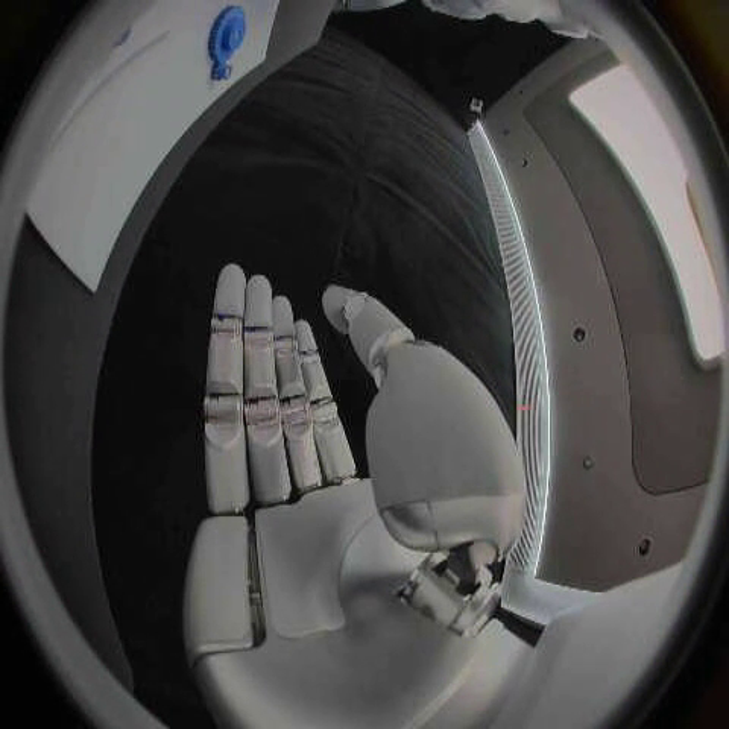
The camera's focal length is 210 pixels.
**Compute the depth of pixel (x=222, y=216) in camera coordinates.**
Approximately 46.5 centimetres.

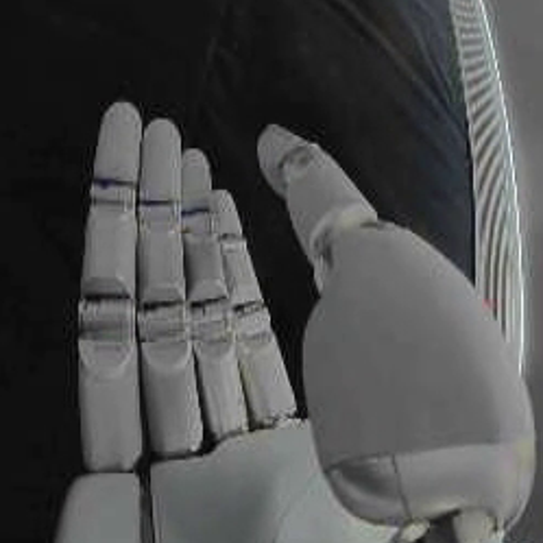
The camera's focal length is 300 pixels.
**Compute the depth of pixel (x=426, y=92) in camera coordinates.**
Approximately 93.3 centimetres.

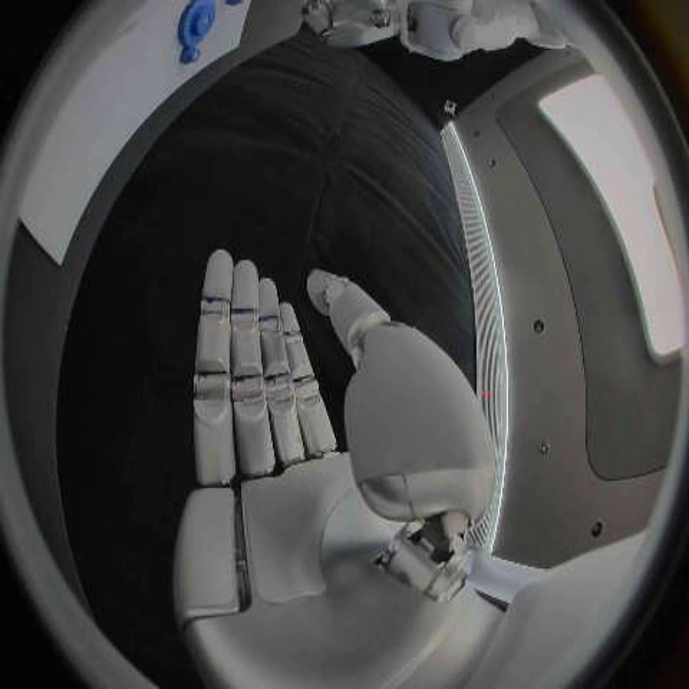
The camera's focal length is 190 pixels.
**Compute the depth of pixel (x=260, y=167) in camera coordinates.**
Approximately 54.5 centimetres.

